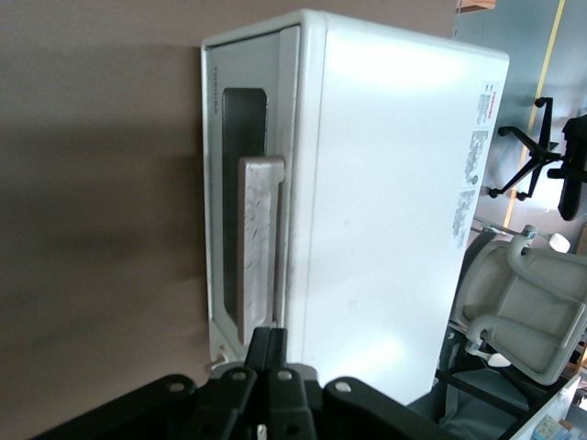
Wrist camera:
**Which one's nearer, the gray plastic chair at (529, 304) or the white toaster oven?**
the white toaster oven

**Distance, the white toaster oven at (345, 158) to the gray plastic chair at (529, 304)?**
1.363 meters

